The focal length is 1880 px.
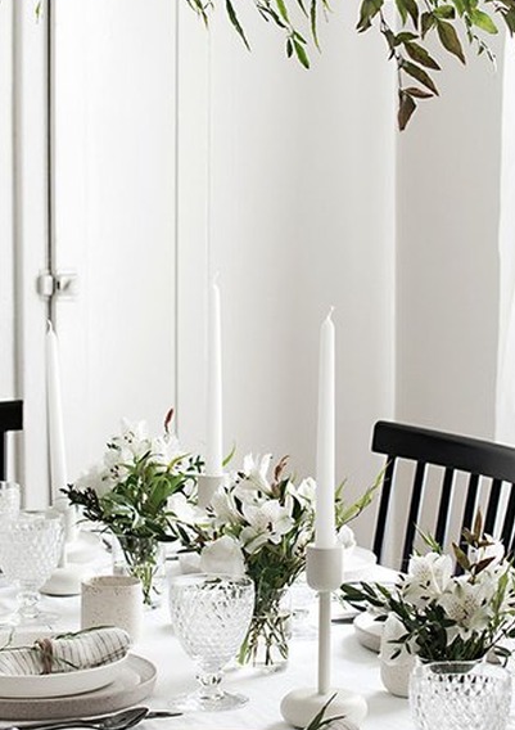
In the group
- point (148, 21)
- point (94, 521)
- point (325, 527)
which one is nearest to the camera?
point (325, 527)

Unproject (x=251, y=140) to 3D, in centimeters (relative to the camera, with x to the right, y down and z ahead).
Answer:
(-1, -48, 401)

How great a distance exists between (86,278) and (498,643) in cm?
190

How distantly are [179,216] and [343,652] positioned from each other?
1836 millimetres

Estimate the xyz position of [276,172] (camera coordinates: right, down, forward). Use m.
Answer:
(0.04, -0.42, 4.05)

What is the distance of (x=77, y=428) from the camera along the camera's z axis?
3872 millimetres

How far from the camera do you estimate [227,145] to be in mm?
3982

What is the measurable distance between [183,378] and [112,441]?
5.01 feet

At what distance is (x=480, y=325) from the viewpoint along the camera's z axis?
3858 millimetres

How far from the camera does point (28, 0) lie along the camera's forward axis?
376 centimetres

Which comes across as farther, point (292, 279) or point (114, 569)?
point (292, 279)

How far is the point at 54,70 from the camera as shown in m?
3.77

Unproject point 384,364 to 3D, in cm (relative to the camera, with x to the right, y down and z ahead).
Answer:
(28, 0, 417)

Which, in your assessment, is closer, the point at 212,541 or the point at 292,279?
the point at 212,541

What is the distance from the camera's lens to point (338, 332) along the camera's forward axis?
13.6 feet

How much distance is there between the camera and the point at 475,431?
3884 mm

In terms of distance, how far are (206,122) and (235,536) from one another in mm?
2008

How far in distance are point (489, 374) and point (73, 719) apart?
2.05 meters

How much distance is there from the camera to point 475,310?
3879 mm

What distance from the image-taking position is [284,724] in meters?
1.93

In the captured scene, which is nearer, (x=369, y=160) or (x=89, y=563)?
(x=89, y=563)

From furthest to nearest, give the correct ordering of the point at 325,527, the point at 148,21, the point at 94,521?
1. the point at 148,21
2. the point at 94,521
3. the point at 325,527

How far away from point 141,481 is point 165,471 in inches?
1.3
